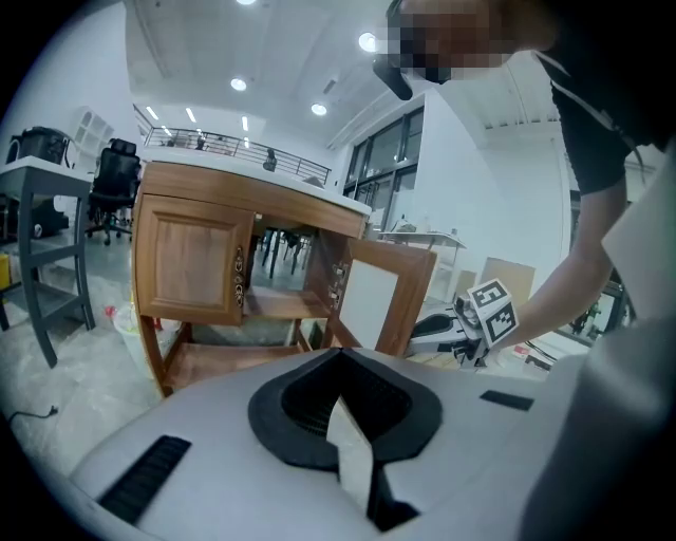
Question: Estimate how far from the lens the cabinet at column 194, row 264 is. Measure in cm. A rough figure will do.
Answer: Close to 29 centimeters.

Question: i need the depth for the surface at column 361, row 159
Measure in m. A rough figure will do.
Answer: 4.82 meters, roughly.

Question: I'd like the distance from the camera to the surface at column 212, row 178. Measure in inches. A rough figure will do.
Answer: The camera is 10 inches from the surface at column 212, row 178.

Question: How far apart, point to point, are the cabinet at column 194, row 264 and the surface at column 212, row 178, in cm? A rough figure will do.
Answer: They're about 20 centimeters apart.

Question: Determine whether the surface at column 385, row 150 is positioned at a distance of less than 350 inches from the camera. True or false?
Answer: True.

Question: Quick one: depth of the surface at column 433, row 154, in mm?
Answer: I'd estimate 2299 millimeters.

